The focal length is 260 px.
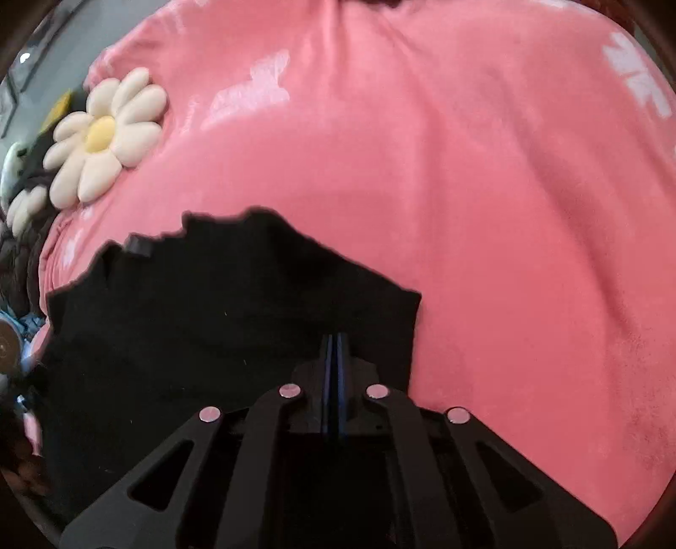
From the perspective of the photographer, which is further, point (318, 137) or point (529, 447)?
point (318, 137)

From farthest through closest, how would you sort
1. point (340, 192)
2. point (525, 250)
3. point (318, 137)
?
point (318, 137) → point (340, 192) → point (525, 250)

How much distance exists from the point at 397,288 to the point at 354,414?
83 mm

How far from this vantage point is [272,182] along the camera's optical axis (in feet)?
0.71

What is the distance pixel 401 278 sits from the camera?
14.2 centimetres

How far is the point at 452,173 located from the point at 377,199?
0.07 m

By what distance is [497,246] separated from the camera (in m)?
0.15

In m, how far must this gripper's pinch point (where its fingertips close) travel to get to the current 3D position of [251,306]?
0.05

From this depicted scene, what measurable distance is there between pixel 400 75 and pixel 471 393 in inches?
15.46

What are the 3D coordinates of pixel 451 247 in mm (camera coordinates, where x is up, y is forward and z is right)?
(16, 151, 70)

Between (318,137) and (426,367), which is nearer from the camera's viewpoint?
(426,367)

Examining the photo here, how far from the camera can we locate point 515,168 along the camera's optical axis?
0.570 feet

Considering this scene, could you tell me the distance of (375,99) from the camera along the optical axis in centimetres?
28.9

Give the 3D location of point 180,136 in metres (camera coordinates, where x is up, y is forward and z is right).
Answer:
(0.324, 0.471, -0.373)

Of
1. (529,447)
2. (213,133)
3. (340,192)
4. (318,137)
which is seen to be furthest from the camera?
(213,133)

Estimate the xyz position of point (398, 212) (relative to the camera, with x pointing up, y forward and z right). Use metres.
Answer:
(0.042, 0.173, 0.041)

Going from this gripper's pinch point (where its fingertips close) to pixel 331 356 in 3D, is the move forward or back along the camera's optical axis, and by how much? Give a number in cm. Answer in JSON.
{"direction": "back", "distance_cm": 3.1}

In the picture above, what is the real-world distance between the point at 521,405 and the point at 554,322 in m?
0.05

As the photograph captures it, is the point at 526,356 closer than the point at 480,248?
Yes

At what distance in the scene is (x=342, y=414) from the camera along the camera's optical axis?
67mm

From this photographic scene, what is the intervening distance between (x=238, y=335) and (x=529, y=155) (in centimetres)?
25.9

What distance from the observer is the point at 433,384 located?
0.350 feet

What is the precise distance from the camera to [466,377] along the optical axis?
10.5 centimetres

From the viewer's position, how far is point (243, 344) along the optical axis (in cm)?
12.3

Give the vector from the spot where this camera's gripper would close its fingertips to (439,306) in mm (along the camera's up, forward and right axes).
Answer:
(19, 1, 52)

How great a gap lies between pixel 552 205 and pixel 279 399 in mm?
220

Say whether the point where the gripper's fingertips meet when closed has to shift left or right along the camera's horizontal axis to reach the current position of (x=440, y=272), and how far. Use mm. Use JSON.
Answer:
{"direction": "right", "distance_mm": 58}
